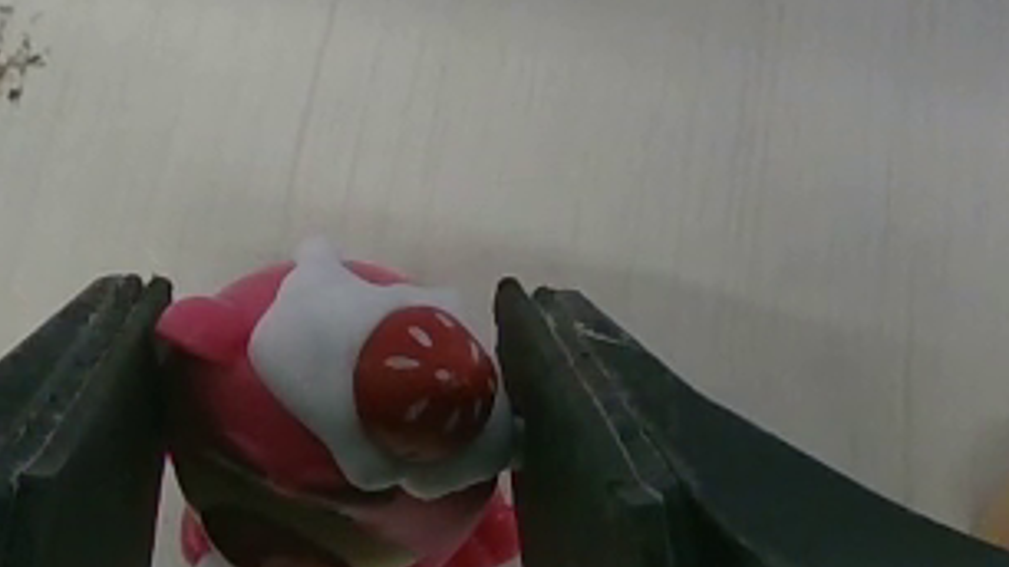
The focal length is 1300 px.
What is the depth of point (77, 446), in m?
0.097
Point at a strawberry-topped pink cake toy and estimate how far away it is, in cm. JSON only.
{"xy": [341, 423], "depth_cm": 11.6}
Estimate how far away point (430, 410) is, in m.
0.114
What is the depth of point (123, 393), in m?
0.116
